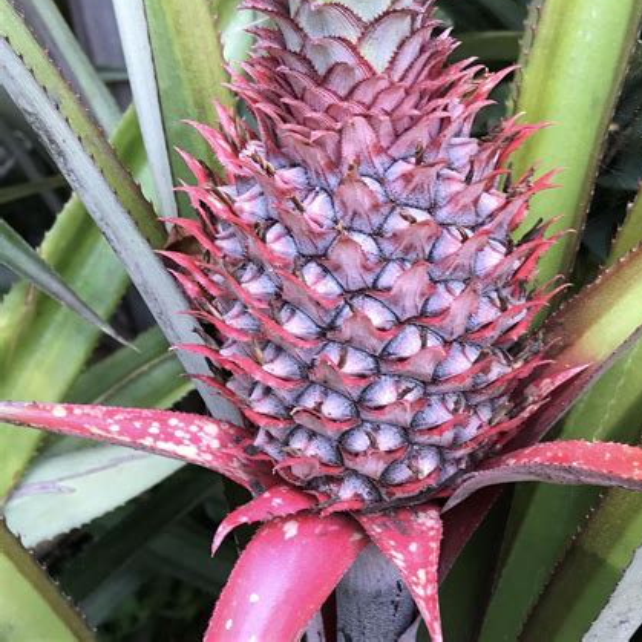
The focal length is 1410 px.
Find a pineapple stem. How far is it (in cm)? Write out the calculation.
Location: (373, 601)
Edge pixels: (373, 546), (373, 641)
Size in pixels = 641 − 546 = 95 px
Physical size ≈ 3.5 cm
Depth = focal length × physical size ÷ size in pixels = 1410 × 3.5 ÷ 95 = 51.9 cm
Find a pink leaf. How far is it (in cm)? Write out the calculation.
Location: (265, 509)
Edge pixels: (215, 532), (307, 492)
Size in pixels = √((307 − 215)² + (532 − 492)²) = 100 px
Physical size ≈ 3.2 cm
Depth = focal length × physical size ÷ size in pixels = 1410 × 3.2 ÷ 100 = 45.1 cm
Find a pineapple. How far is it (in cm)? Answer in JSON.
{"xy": [362, 219], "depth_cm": 44.8}
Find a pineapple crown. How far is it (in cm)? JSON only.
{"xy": [353, 34], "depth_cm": 44.5}
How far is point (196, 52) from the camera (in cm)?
53.7
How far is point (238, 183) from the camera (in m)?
0.47
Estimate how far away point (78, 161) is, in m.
0.49
